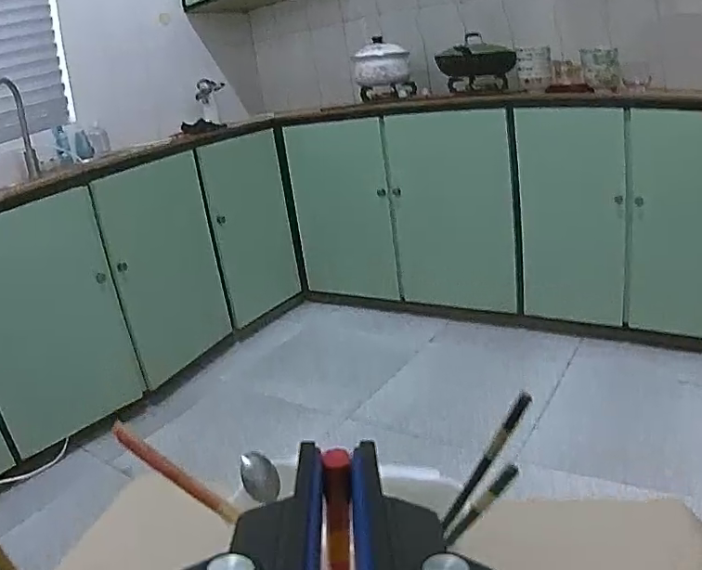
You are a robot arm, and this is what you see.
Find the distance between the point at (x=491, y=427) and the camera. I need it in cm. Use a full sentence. The point at (x=491, y=427) sits 140.7 cm from the camera.
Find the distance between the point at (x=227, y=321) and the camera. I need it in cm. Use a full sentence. The point at (x=227, y=321) sits 202.8 cm from the camera.
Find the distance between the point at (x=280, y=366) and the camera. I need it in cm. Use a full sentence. The point at (x=280, y=366) sits 189.4 cm from the camera.
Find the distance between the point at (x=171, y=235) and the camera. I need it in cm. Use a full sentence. The point at (x=171, y=235) sits 178.0 cm from the camera.
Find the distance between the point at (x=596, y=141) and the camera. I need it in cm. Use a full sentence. The point at (x=596, y=141) sits 151.8 cm from the camera.
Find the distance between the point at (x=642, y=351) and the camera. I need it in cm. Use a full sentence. The point at (x=642, y=351) sits 162.4 cm from the camera.
